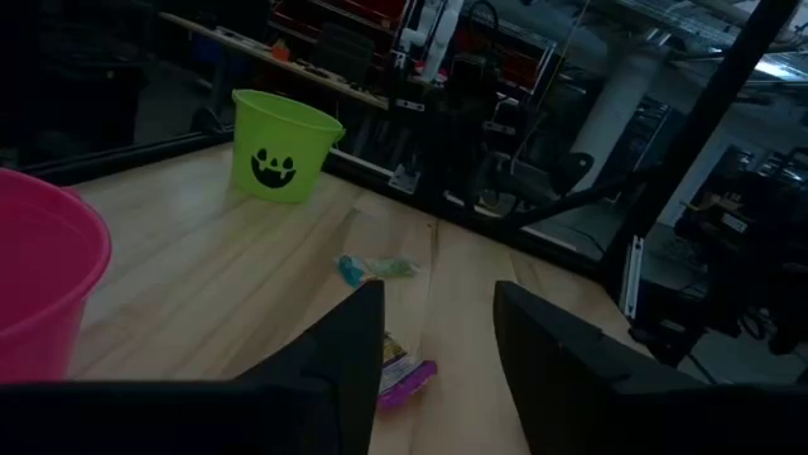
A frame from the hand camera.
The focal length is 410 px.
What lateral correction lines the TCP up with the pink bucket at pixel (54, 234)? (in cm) I'd say 18.4 cm to the left.
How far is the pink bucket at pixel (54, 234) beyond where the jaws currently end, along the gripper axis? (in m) Still 0.090 m.
